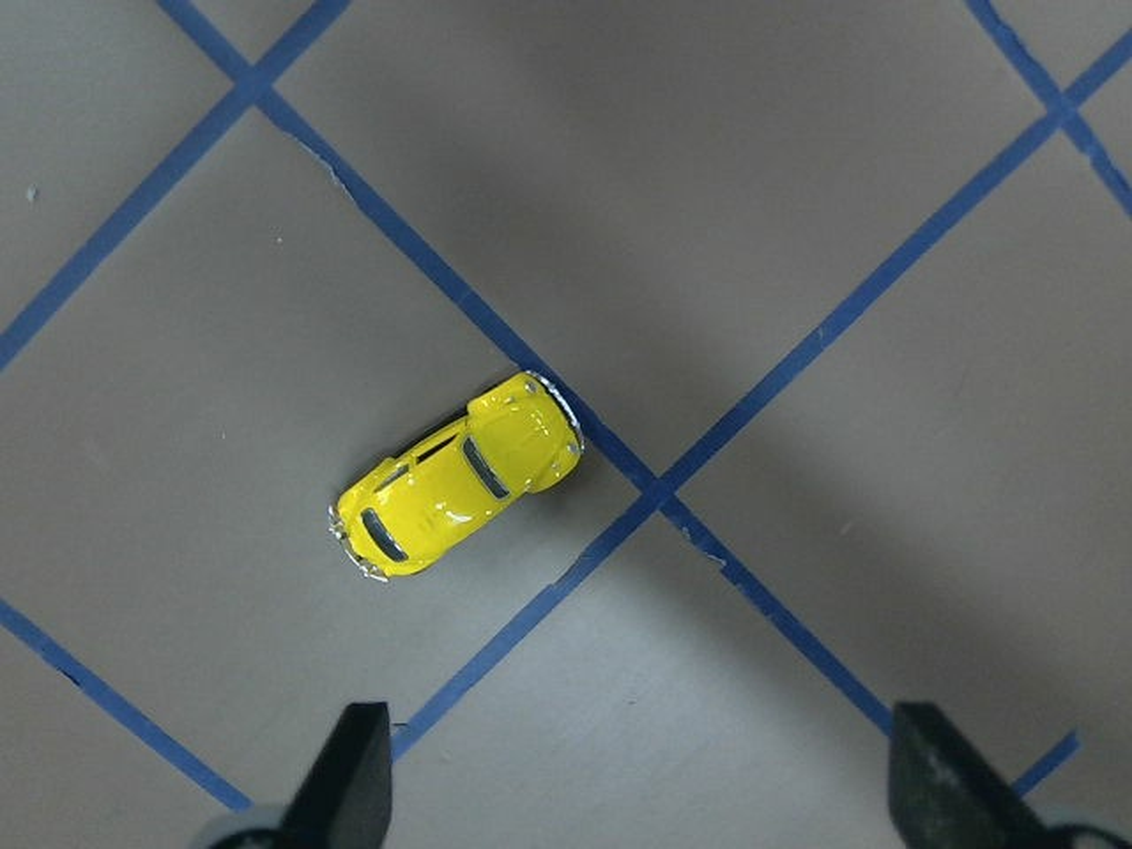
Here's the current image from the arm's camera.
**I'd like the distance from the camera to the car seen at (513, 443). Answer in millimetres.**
331 millimetres

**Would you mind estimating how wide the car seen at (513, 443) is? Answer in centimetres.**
4.5 centimetres

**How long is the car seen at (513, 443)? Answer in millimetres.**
114 millimetres

